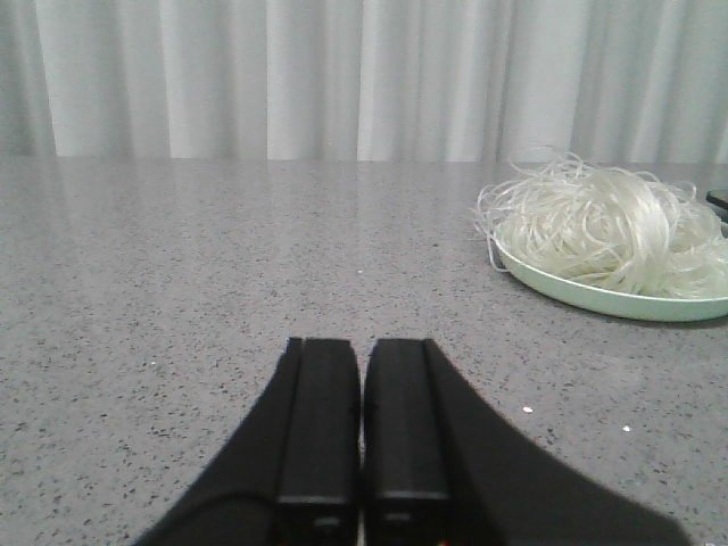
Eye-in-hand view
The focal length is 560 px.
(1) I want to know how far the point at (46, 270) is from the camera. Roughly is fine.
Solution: Approximately 41 cm.
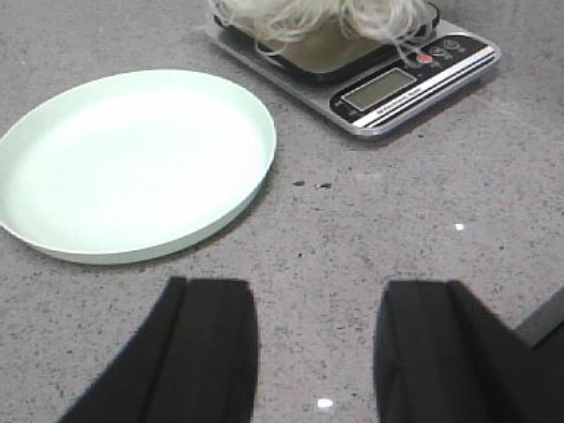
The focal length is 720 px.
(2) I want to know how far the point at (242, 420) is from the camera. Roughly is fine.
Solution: Approximately 9 cm.
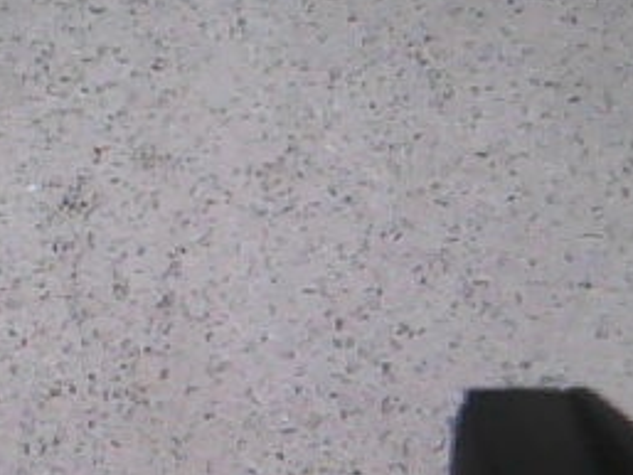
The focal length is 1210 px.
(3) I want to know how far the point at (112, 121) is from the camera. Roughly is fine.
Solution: Approximately 31 cm.
